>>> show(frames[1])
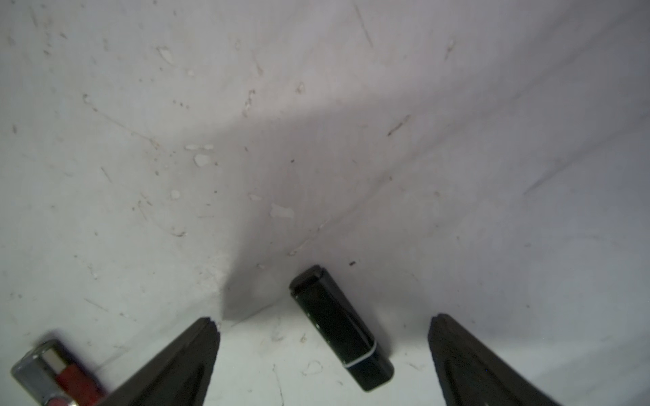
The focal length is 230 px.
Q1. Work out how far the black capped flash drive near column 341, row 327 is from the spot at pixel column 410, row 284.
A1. 1.3 in

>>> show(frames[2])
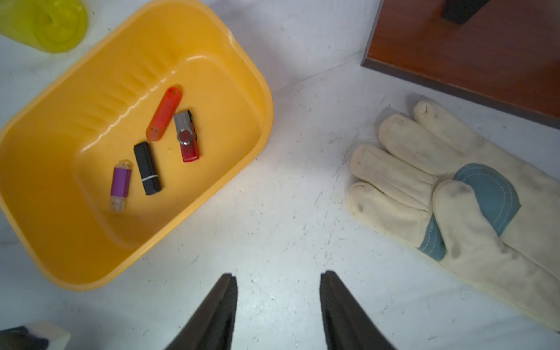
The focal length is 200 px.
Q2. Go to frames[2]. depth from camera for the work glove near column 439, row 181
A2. 8.1 in

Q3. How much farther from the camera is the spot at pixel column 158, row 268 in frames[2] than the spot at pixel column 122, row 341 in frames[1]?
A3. 4.6 in

